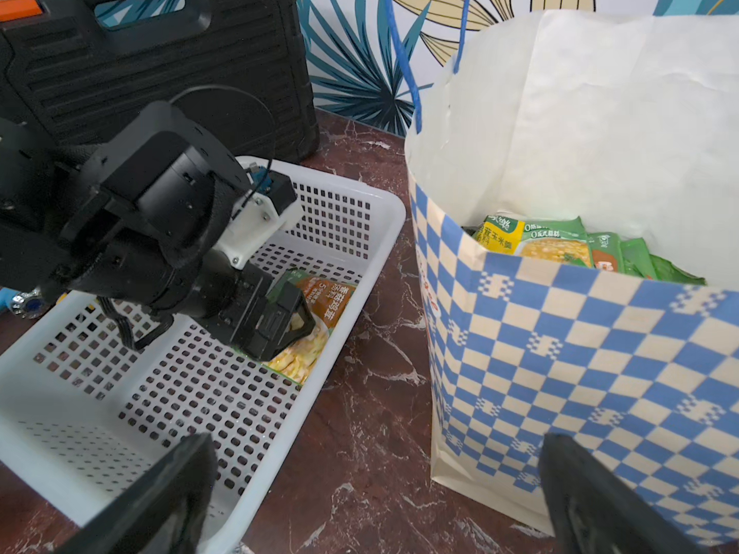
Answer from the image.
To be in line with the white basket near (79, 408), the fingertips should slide 0.288 metres to the left.
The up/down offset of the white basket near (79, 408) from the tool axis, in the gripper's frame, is 0.187 metres down.
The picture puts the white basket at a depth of 0.337 metres.
